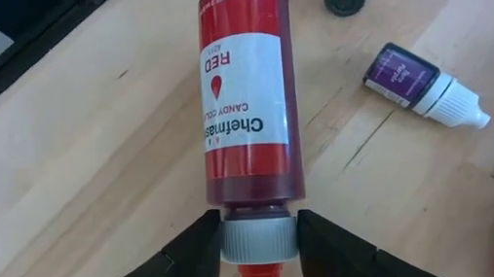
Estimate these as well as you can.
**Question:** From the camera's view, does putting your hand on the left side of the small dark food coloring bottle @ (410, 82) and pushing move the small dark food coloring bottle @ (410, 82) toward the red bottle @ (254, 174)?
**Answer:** No.

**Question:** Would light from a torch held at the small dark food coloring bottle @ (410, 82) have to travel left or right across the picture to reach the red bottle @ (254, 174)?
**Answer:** Left.

